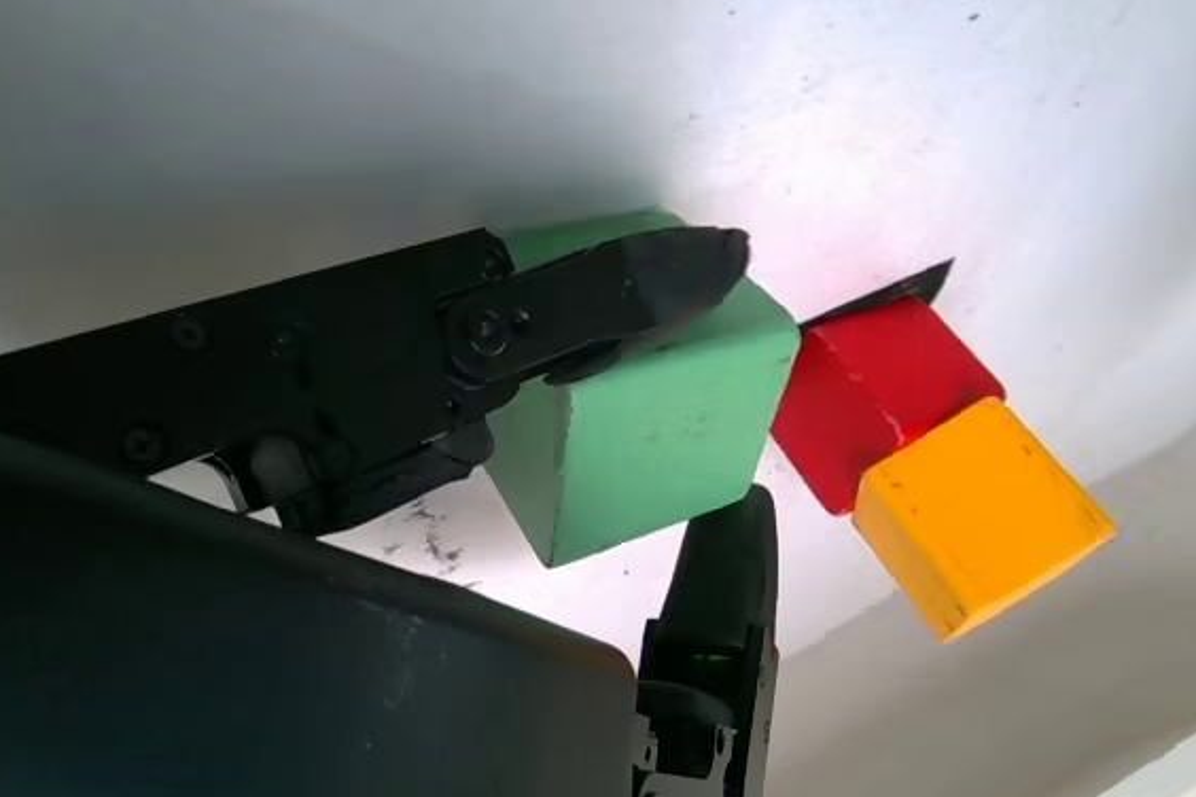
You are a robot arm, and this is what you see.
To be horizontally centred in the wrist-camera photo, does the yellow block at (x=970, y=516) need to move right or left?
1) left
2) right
1) left
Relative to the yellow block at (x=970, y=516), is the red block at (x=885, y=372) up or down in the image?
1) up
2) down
1) up
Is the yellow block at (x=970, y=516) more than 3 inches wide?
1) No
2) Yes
1) No
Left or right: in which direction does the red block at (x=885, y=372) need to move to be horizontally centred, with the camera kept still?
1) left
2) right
1) left
